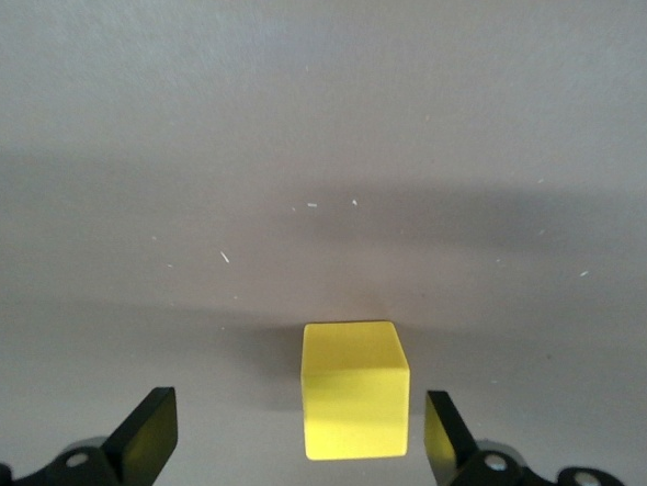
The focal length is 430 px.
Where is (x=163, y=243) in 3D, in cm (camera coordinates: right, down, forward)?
(-8.4, 0.0, 22.4)

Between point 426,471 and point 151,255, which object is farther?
point 426,471

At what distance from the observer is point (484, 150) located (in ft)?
0.684

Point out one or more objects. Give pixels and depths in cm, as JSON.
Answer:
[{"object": "yellow block", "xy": [352, 391], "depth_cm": 19.1}]

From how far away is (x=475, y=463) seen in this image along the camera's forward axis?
103 mm

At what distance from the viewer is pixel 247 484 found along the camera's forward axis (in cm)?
26.9

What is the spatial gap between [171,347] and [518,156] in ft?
0.697

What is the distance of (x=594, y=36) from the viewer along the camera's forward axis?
0.634ft

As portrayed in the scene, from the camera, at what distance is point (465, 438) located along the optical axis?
11.5 cm

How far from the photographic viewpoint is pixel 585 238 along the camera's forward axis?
22.0 cm

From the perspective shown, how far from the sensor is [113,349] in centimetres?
24.2

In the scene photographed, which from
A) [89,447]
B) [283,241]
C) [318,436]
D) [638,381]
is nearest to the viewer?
[89,447]

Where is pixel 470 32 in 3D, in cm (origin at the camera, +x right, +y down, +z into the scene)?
(6.8, -9.7, 19.4)

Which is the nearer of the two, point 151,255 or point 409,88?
point 409,88

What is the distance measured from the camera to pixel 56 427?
10.17 inches

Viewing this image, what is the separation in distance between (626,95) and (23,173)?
30.0 cm

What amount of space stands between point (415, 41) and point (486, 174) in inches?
2.88

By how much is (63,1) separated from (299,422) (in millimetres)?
249
